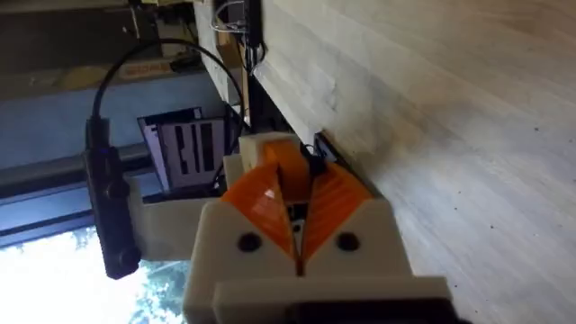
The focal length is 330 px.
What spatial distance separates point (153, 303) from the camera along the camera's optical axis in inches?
115.68

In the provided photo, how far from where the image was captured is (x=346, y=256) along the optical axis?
4.71 inches

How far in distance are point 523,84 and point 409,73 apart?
11.5 centimetres

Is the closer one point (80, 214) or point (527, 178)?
point (527, 178)

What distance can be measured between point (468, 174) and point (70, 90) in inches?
126.55

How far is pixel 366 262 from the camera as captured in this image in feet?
0.386

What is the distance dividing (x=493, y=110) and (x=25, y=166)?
3.669 metres

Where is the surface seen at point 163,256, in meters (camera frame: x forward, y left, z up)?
(0.343, 0.134, -0.103)

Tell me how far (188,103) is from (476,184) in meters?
3.122

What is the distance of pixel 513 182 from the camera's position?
248 millimetres

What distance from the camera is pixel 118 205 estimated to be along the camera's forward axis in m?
0.327

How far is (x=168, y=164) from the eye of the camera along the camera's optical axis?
1247 millimetres

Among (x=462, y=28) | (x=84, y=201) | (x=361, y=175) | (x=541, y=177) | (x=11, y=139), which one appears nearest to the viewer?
(x=541, y=177)

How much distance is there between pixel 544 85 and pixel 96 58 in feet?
12.898

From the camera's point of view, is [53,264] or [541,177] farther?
[53,264]

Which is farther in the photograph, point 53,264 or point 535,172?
point 53,264

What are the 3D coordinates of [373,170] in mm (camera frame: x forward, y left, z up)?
(427, -105, -17)

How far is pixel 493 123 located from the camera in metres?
0.254

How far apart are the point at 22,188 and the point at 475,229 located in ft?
12.090

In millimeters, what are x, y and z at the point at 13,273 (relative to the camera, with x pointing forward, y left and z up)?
(2741, 2314, -962)

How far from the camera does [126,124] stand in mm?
3041

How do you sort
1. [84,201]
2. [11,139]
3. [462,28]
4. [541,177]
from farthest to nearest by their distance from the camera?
[84,201] > [11,139] > [462,28] > [541,177]

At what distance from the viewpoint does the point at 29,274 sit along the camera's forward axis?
9.088ft
